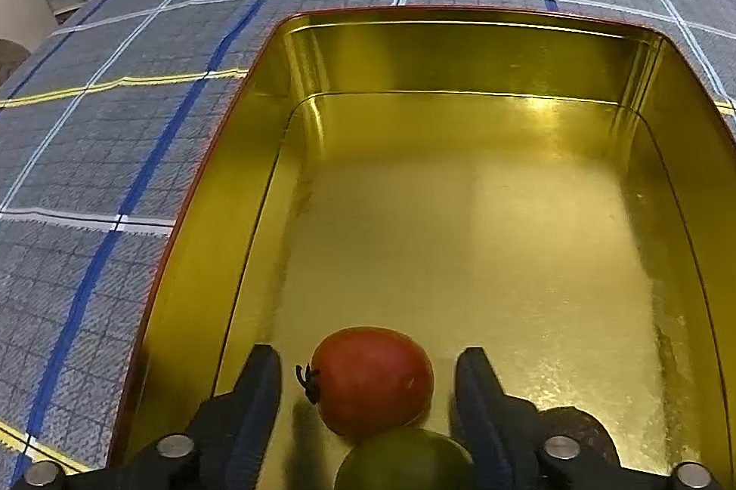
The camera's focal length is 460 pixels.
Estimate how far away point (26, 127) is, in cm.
26.2
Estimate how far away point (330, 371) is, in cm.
11.7
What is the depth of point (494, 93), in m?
0.210
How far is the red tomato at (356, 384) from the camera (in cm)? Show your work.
True span ≈ 3.2 cm
Opposite edges: (318, 405), (423, 350)
Span in pixels = √((423 − 318)² + (405 − 350)²) = 119 px
Depth = focal length × true span ÷ span in pixels = 460 × 3.2 ÷ 119 = 12.4 cm
